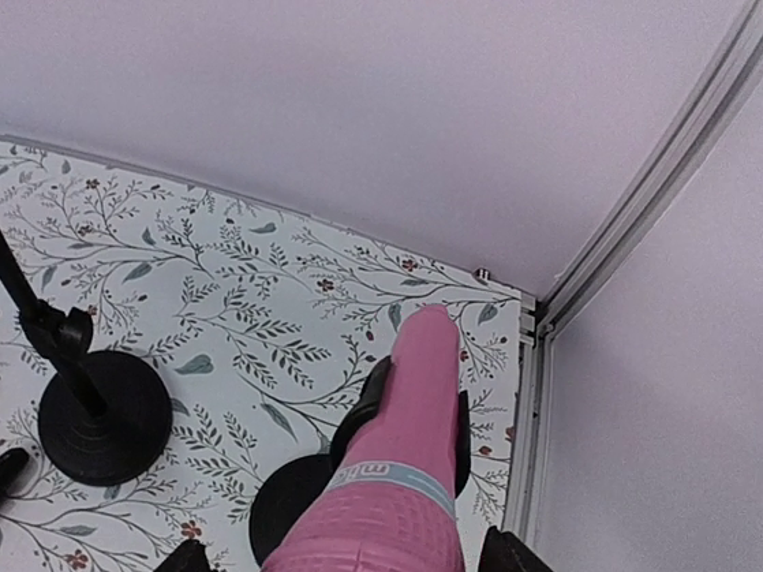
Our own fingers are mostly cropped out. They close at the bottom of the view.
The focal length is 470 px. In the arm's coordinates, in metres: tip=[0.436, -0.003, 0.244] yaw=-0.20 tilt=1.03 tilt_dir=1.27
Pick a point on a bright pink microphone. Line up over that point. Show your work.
Bright pink microphone: at (396, 478)
Spot straight below the gripper: (346, 561)
Gap right in the picture ≈ 0.011 m
Gap up in the picture ≈ 0.017 m
Picture right, in the arm's axes = (cos(yaw), sin(yaw)) = (cos(-0.20), sin(-0.20)) = (0.980, -0.199)
Picture up, in the arm's axes = (-sin(yaw), cos(yaw)) = (0.199, 0.980)
Move = gap right * picture right + gap up * picture up = 0.011 * (0.980, -0.199) + 0.017 * (0.199, 0.980) = (0.014, 0.014) m
New position = tip + move = (0.436, -0.003) + (0.014, 0.014) = (0.450, 0.011) m
Distance to move = sqrt(0.014^2 + 0.014^2) = 0.01980 m
Lined up already (within 0.02 m)? 0.01980 < 0.02, so yes
